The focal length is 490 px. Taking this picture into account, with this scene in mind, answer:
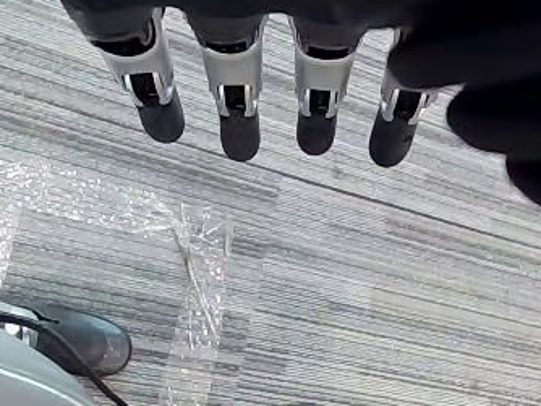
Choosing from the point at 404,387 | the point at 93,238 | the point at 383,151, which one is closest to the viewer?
the point at 383,151

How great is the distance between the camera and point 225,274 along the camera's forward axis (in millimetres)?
601

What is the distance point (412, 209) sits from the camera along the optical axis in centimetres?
66.5

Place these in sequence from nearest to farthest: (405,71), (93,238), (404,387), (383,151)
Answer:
(405,71) → (383,151) → (93,238) → (404,387)

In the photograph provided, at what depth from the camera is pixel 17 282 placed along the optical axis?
1.815 feet

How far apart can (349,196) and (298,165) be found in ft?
0.261

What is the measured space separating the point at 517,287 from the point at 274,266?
1.238ft

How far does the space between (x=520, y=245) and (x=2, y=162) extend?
68.6 centimetres

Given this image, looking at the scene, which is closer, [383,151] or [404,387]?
[383,151]

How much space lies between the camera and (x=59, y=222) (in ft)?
1.855

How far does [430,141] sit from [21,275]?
532 millimetres

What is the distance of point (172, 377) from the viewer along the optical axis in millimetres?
581

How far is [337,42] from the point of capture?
108 millimetres

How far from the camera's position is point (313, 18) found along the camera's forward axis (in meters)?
0.080

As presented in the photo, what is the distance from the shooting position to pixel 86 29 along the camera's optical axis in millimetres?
111

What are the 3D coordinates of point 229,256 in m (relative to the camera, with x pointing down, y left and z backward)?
(0.065, 0.048, -0.604)

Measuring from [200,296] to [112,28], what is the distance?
50.7 cm

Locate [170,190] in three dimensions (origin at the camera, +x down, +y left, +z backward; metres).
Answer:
(-0.015, 0.115, -0.594)

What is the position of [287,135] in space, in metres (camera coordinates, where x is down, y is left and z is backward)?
(-0.087, -0.024, -0.630)

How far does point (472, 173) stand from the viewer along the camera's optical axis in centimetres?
69.2

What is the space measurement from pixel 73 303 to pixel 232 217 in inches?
7.77

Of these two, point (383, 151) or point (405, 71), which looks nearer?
point (405, 71)

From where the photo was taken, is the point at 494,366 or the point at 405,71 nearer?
the point at 405,71
